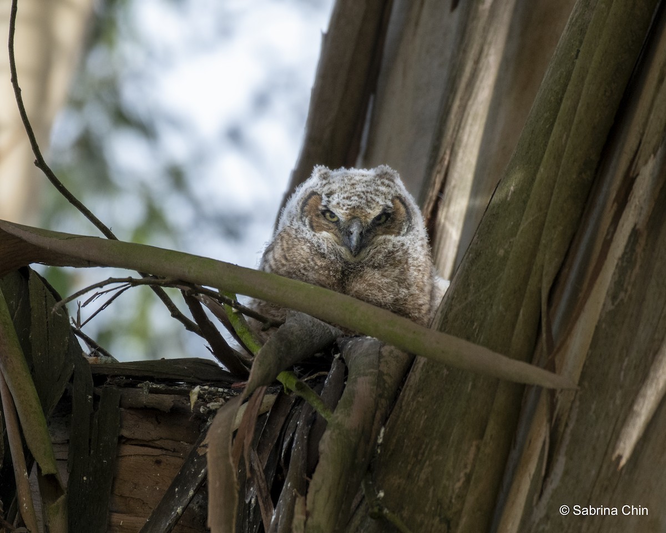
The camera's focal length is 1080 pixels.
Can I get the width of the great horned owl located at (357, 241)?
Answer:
16.1 cm.
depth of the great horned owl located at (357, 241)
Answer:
95.6 cm.
